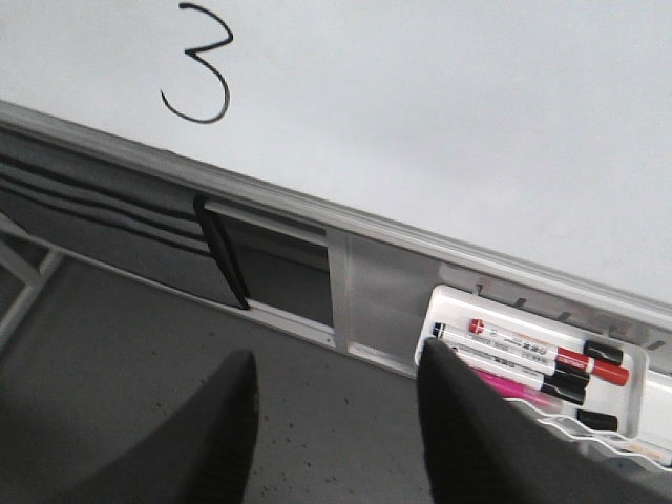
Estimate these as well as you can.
Which is farther from the spot the photo was taken from, pixel (158, 475) or pixel (612, 104)?
=> Pixel (612, 104)
Please estimate how far pixel (561, 293) lies from pixel (208, 395). (Unit: millimeters)
=> Roughly 317 millimetres
distance from camera to pixel (648, 56) in millimeters?
=> Roughly 279 millimetres
Can you tell how far pixel (561, 293) is from the camera in millimeters?
=> Roughly 355 millimetres
Compare the depth of pixel (208, 395) and pixel (547, 324). Which is farther?
=> Pixel (547, 324)
